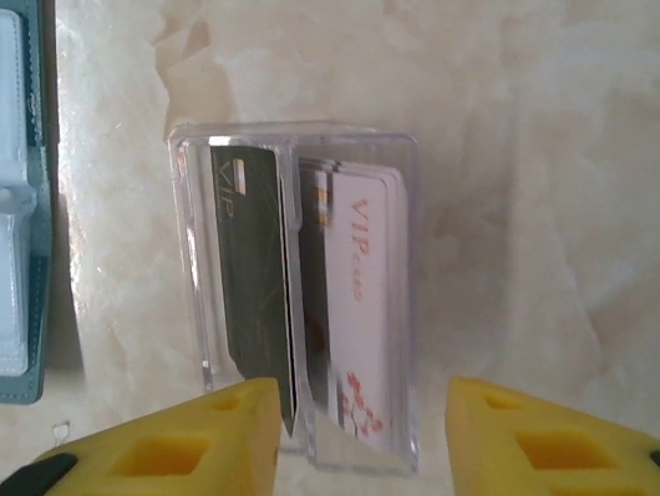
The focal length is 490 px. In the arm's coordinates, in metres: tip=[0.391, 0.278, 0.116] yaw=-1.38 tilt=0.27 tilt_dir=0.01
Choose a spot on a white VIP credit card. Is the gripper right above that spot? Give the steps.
White VIP credit card: at (372, 299)
Spot straight below the gripper: (353, 307)
Offset right in the image ≈ 0.005 m
Offset up in the image ≈ 0.003 m
Image right, in the arm's axes = (cos(yaw), sin(yaw)) = (cos(-1.38), sin(-1.38)) = (0.190, -0.982)
Image up, in the arm's axes = (-sin(yaw), cos(yaw)) = (0.982, 0.190)
Move = offset right · image right + offset up · image up = 0.005 · (0.190, -0.982) + 0.003 · (0.982, 0.190) = (0.004, -0.004) m
New position = tip + move = (0.391, 0.278) + (0.004, -0.004) = (0.395, 0.274) m
Distance to move = √(0.004² + (-0.004)²) = 0.006 m
Lined up (within 0.02 m)? 0.006 < 0.02, so yes
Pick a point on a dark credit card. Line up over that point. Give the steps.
Dark credit card: at (254, 274)
Spot straight below the gripper: (353, 307)
Offset right in the image ≈ -0.032 m
Offset up in the image ≈ 0.003 m
Image right, in the arm's axes = (cos(yaw), sin(yaw)) = (cos(-1.38), sin(-1.38)) = (0.190, -0.982)
Image up, in the arm's axes = (-sin(yaw), cos(yaw)) = (0.982, 0.190)
Move = offset right · image right + offset up · image up = -0.032 · (0.190, -0.982) + 0.003 · (0.982, 0.190) = (-0.003, 0.032) m
New position = tip + move = (0.391, 0.278) + (-0.003, 0.032) = (0.388, 0.310) m
Distance to move = √((-0.003)² + 0.032²) = 0.032 m
Already lined up (within 0.02 m)? 0.032 ≥ 0.02, so no
